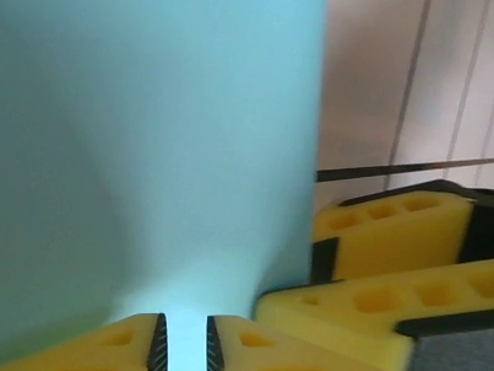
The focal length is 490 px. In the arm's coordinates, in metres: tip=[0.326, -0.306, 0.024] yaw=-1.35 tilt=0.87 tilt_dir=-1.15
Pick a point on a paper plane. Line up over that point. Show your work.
Paper plane: at (98, 107)
Spot straight below the gripper: (136, 307)
Error right in the picture ≈ -0.006 m
Error up in the picture ≈ 0.044 m
Picture right, in the arm's axes = (cos(yaw), sin(yaw)) = (cos(-1.35), sin(-1.35)) = (0.219, -0.976)
Picture up, in the arm's axes = (-sin(yaw), cos(yaw)) = (0.976, 0.219)
Move = error right × picture right + error up × picture up = -0.006 × (0.219, -0.976) + 0.044 × (0.976, 0.219) = (0.042, 0.015) m
Goal = tip + move = (0.326, -0.306) + (0.042, 0.015) = (0.368, -0.291) m
Length of the move = √(0.042² + 0.015²) = 0.045 m
Lined up already (within 0.02 m)? 0.045 ≥ 0.02, so no
